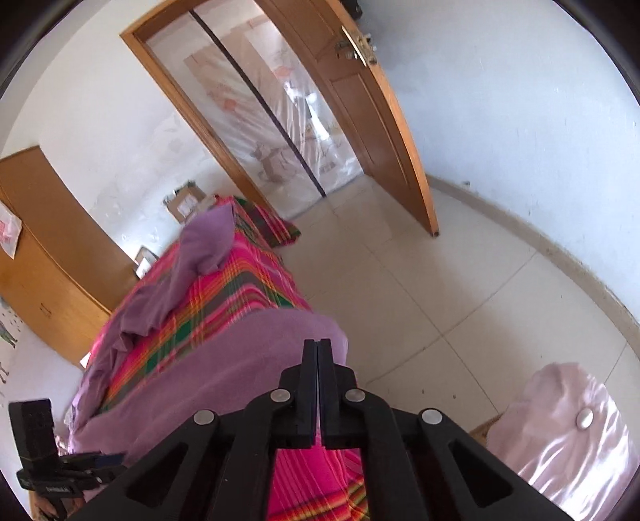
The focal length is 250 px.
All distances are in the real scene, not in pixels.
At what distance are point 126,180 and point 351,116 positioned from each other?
1.47m

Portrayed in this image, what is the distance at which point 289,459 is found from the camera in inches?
4.24

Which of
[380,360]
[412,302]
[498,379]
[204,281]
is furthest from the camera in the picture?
[412,302]

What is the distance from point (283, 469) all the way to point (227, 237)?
30.5cm

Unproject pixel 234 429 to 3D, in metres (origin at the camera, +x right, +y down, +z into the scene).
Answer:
(-0.027, 0.052, 0.061)

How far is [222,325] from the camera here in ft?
0.76

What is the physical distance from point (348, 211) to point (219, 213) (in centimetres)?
138.0

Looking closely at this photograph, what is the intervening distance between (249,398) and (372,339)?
837 millimetres

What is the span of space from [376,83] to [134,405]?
1.04 m

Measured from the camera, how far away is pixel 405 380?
73.6 cm

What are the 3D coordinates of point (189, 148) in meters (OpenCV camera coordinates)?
(-0.790, -0.704, 1.234)

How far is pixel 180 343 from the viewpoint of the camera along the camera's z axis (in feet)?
0.83

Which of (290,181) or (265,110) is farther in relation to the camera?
(290,181)

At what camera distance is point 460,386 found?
625mm

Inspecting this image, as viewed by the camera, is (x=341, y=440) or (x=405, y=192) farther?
(x=405, y=192)

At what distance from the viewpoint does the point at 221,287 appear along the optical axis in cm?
28.5

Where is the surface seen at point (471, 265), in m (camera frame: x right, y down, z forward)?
(0.639, 0.009, 0.896)

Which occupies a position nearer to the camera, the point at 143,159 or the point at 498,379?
the point at 498,379

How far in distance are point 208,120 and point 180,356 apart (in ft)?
5.60

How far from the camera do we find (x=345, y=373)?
0.09 meters

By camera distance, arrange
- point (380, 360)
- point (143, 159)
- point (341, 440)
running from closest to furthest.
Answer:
point (341, 440), point (380, 360), point (143, 159)

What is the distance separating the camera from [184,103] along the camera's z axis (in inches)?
42.25

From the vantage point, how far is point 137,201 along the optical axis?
1.26m
